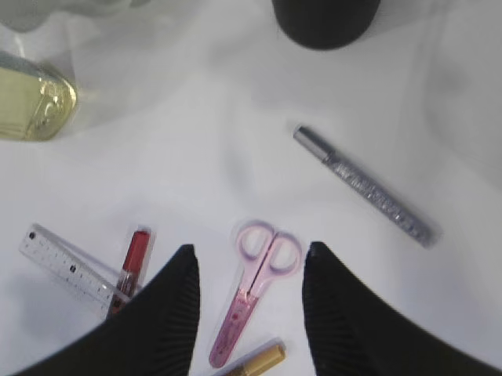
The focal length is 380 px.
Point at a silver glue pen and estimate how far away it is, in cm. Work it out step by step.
Position in the image: (362, 187)
Edge pixels: (296, 128), (434, 242)
Size in the image = sqrt((434 - 296)^2 + (242 - 128)^2) = 179 px
True size: about 13.3 cm
Depth = focal length * true size / size in the image = 380 * 13.3 / 179 = 28.2 cm
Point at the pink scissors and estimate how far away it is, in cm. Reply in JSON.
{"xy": [255, 294], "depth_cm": 30.9}
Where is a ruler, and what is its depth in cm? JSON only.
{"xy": [69, 269], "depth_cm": 33.1}
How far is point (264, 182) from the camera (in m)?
0.308
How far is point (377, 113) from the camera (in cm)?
29.3
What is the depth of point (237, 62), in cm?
30.9
